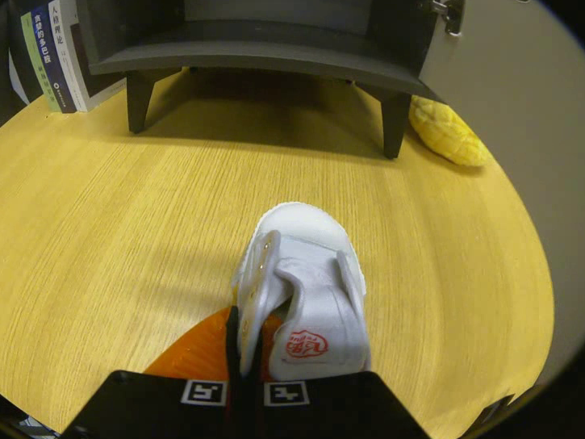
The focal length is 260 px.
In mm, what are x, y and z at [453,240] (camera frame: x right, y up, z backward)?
(180, -27, -252)

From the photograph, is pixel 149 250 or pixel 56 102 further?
pixel 56 102

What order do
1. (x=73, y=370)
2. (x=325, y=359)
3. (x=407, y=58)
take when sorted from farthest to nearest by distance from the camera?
(x=407, y=58)
(x=73, y=370)
(x=325, y=359)

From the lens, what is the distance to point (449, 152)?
32.1cm

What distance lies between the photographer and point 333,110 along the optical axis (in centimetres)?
35.1

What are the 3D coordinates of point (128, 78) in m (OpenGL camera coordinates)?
(-0.176, 0.182, -0.213)

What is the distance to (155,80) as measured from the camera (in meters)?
0.239

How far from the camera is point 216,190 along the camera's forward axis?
0.799ft

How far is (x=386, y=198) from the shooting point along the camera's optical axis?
269 millimetres

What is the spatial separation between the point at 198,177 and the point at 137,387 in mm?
228

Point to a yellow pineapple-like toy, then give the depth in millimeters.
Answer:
(449, 133), 300 millimeters

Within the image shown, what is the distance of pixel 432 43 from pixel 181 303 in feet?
1.157

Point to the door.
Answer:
(525, 149)

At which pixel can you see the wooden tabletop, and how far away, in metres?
(64, 229), 0.191 metres

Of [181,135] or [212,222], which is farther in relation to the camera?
[181,135]

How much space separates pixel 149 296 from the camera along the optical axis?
0.179 m

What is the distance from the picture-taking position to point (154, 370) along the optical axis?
0.245 feet

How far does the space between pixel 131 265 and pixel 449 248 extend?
306mm

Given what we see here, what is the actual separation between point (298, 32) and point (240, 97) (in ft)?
0.461

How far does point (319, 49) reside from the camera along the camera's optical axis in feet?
0.722

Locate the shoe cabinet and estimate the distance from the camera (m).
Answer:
[257,12], 0.310 m
